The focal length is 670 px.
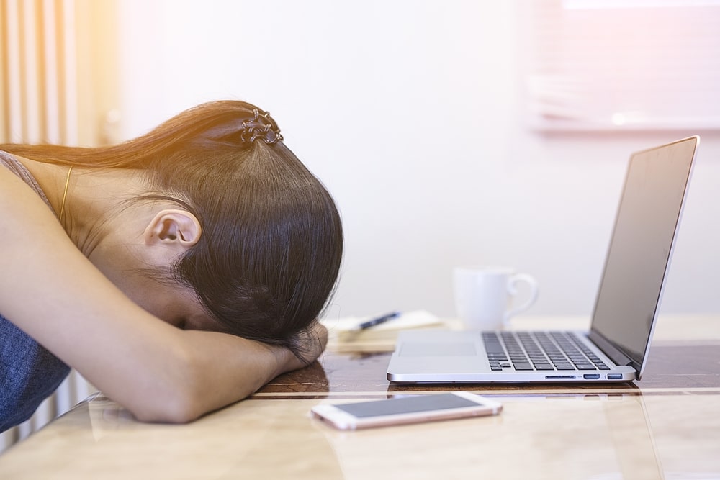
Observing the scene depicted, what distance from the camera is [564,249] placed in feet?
5.28

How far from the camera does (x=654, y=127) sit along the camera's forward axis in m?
1.53

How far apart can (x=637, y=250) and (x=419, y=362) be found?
1.10ft

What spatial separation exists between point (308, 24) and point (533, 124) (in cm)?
59

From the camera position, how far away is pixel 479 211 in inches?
63.5

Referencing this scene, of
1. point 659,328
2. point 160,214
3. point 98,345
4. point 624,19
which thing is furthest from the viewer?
point 624,19

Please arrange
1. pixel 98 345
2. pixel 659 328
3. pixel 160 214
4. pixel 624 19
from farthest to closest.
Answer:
pixel 624 19 → pixel 659 328 → pixel 160 214 → pixel 98 345

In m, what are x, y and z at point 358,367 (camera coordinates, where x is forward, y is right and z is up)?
(0.84, 0.00, -0.16)

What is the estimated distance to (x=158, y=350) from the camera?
58 cm

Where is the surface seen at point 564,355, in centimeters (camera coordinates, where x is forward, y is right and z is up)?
(80, 24, -14)

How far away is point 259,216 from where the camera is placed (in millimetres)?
751

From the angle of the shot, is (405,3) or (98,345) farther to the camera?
(405,3)

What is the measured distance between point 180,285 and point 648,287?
21.0 inches

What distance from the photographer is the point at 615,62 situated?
154cm

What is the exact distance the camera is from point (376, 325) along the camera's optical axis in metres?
1.11

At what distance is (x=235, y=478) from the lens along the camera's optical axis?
44cm

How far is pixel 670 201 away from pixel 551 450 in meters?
0.40

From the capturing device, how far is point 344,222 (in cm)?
163

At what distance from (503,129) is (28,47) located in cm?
117

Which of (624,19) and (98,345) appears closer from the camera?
(98,345)

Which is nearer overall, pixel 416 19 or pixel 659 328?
pixel 659 328

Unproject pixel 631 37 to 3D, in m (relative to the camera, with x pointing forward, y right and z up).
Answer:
(1.54, 0.63, 0.47)

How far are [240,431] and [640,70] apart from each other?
1.35m
